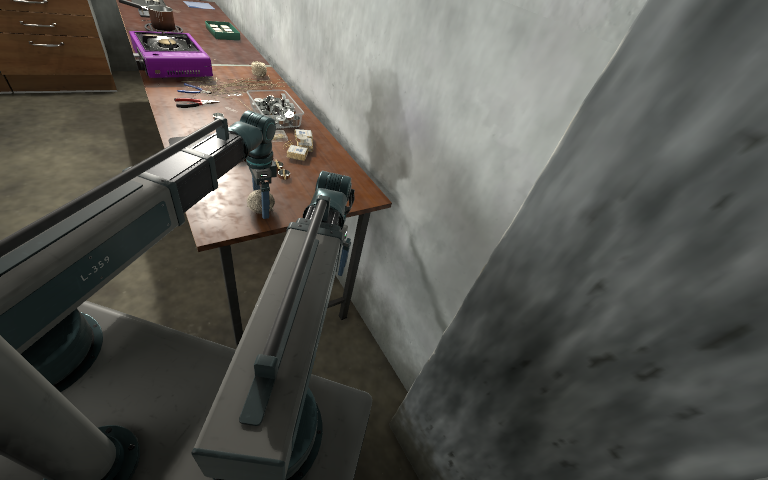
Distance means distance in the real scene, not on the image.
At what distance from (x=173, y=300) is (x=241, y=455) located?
4.843ft

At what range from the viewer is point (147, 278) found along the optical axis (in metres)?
1.593

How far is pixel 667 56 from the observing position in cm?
39.2

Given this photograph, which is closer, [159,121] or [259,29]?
[159,121]

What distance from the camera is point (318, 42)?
1.374m

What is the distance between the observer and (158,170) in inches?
23.05

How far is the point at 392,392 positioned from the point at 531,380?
88.2 centimetres

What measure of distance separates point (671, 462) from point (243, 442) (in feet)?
1.946

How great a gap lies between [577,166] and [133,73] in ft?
12.408

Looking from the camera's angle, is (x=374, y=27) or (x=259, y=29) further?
(x=259, y=29)

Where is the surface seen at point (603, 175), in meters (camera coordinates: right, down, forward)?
(0.308, -0.091, 0.480)

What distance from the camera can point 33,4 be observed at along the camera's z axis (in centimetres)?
216.5

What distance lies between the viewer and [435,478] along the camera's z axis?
1127 mm

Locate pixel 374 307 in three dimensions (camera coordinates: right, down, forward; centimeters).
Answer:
(-4.3, 30.2, 152.9)

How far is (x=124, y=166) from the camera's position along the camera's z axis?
6.939ft

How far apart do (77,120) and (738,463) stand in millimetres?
3387

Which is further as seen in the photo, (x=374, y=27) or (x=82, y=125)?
(x=82, y=125)

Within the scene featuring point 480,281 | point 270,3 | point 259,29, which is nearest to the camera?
point 480,281

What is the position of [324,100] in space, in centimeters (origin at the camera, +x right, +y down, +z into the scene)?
(-25.3, -59.3, 145.2)

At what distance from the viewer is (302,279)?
46.8 centimetres

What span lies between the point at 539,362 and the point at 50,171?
2.640 m

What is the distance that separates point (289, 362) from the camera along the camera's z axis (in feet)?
1.263

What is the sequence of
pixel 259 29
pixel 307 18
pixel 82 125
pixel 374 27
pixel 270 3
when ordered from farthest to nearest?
pixel 82 125 > pixel 259 29 > pixel 270 3 > pixel 307 18 > pixel 374 27
